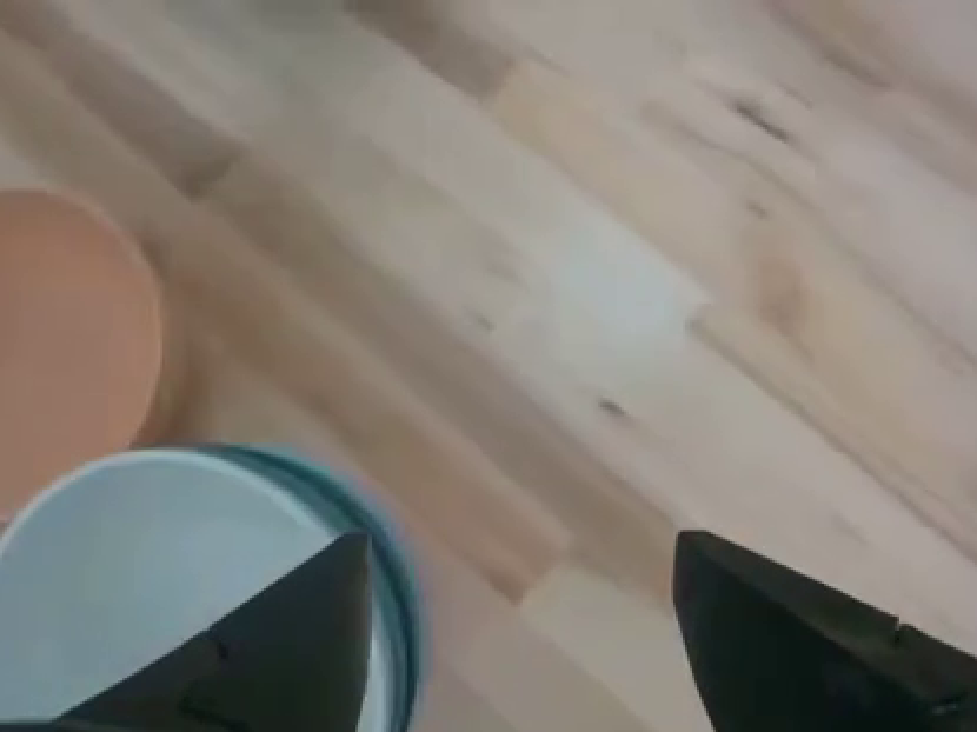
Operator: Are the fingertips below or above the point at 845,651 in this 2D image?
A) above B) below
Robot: A
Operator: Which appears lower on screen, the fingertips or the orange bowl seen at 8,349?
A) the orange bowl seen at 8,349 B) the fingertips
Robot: B
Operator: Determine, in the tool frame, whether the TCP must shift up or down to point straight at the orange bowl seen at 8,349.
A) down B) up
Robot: A
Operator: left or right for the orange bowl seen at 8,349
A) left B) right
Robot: A
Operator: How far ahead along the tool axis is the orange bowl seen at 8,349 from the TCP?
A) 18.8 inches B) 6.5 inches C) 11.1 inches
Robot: C
